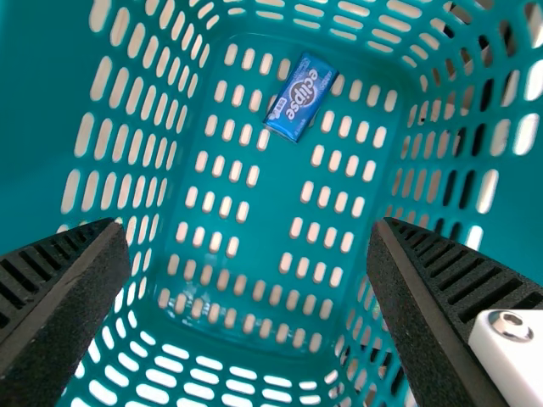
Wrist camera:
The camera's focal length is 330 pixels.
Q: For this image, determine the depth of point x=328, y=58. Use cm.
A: About 32.6 centimeters.
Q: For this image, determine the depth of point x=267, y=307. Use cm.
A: About 33.9 centimeters.
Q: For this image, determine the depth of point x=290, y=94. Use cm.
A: About 30.5 centimeters.
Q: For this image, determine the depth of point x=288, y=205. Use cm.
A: About 33.4 centimeters.
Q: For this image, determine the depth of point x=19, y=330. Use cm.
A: About 6.8 centimeters.
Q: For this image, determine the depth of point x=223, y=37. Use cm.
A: About 31.8 centimeters.
